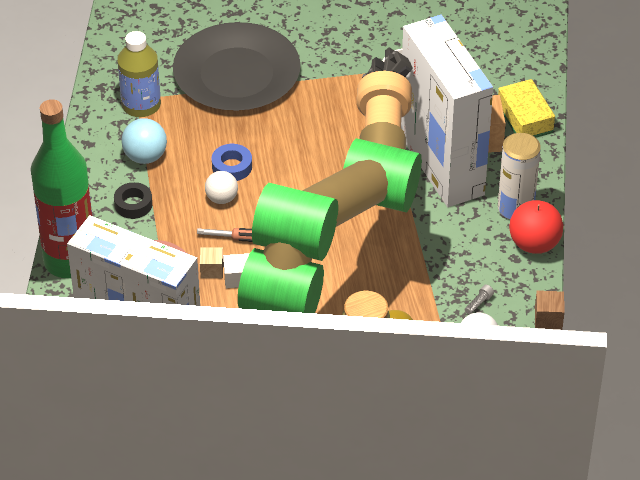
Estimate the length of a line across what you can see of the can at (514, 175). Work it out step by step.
Real span ≈ 5.2 cm
Opposite edges: (500, 174), (537, 177)
Apparent span = √((537 - 500)² + (177 - 174)²) = 37 px
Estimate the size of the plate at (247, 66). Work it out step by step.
Real span ≈ 19.3 cm
Opposite edges: (173, 66), (299, 66)
Apparent span = 299 - 173 = 126 px
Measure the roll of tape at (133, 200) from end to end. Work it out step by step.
Real span ≈ 5.3 cm
Opposite edges: (114, 200), (151, 200)
Apparent span = 151 - 114 = 37 px
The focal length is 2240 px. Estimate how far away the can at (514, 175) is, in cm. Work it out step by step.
Depth = focal length · real span / apparent span = 2240 · 5.2 / 37 = 314.8 cm
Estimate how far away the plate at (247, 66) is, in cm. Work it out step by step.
Depth = focal length · real span / apparent span = 2240 · 19.3 / 126 = 343.1 cm
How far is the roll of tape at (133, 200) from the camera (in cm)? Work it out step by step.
Depth = focal length · real span / apparent span = 2240 · 5.3 / 37 = 320.9 cm
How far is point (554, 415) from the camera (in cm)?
246.0
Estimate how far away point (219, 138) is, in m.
3.340
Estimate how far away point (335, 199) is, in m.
2.899
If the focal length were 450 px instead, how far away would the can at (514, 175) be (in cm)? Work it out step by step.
Depth = focal length · real span / apparent span = 450 · 5.2 / 37 = 63.2 cm
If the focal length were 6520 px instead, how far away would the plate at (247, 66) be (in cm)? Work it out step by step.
Depth = focal length · real span / apparent span = 6520 · 19.3 / 126 = 998.7 cm
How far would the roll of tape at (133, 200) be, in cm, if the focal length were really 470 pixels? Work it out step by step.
Depth = focal length · real span / apparent span = 470 · 5.3 / 37 = 67.3 cm
